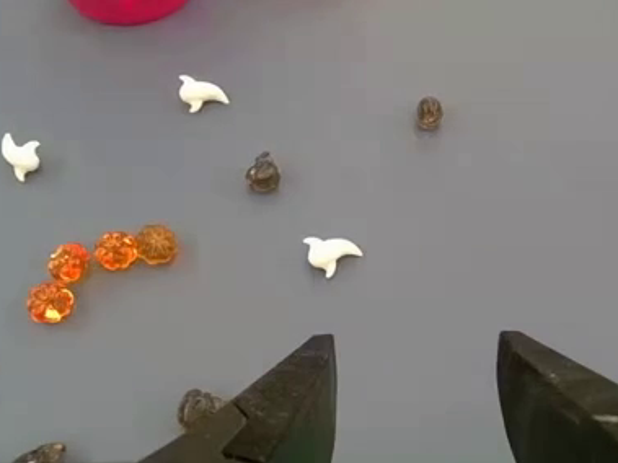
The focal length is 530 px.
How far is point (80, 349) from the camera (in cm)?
28.3
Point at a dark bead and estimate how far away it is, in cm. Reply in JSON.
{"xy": [263, 173], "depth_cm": 32.9}
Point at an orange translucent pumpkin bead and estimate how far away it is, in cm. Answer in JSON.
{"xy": [114, 246], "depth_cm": 30.3}
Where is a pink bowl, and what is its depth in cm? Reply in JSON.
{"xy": [103, 8], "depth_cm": 38.5}
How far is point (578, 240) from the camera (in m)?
0.329
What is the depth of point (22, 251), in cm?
30.7
